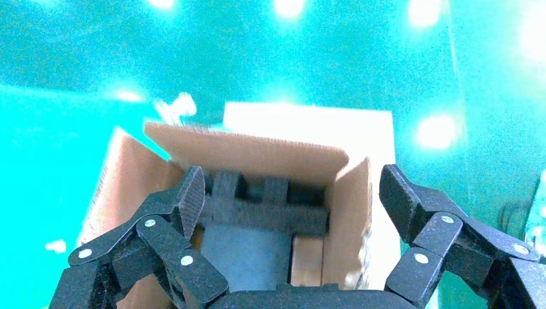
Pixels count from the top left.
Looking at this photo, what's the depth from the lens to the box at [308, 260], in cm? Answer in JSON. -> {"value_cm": 40.5}
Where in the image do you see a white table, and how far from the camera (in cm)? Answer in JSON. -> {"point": null, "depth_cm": null}
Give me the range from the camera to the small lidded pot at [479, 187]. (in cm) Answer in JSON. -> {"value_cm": null}
